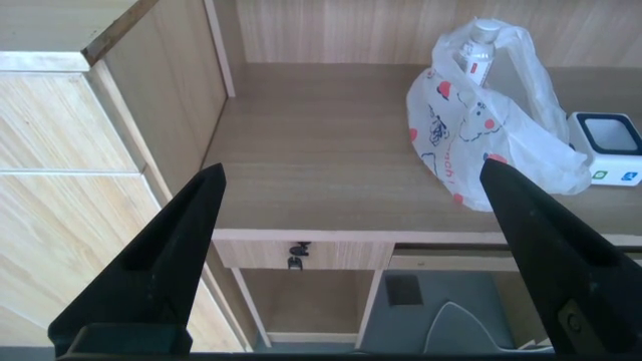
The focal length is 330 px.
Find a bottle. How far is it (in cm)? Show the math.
Location: (475, 53)
Edge pixels: (464, 43), (493, 55)
Size in the image = √((493 − 464)² + (55 − 43)²) = 31 px
Real size ≈ 4.7 cm
Distance from the camera = focal length × real size / size in the image = 330 × 4.7 / 31 = 50.0 cm
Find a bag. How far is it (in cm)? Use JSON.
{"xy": [471, 126], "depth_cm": 41.0}
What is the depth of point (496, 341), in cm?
100.8
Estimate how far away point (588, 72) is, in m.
0.726
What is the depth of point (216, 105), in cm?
59.6
